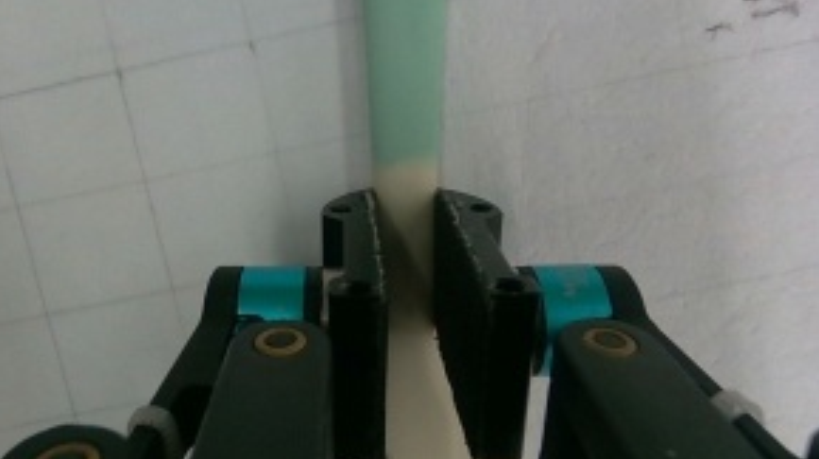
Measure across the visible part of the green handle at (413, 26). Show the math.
Physical size ~ 1.4 cm
Edge pixels: (366, 26), (446, 26)
Apparent size = 446 - 366 = 80 px
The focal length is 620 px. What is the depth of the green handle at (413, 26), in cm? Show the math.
Depth = focal length * physical size / apparent size = 620 * 1.4 / 80 = 10.8 cm
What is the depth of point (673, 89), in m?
0.11
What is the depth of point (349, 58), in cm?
10.7
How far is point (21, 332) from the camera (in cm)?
11.4
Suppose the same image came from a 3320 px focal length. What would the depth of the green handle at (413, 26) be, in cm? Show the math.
Depth = focal length * physical size / apparent size = 3320 * 1.4 / 80 = 58.1 cm
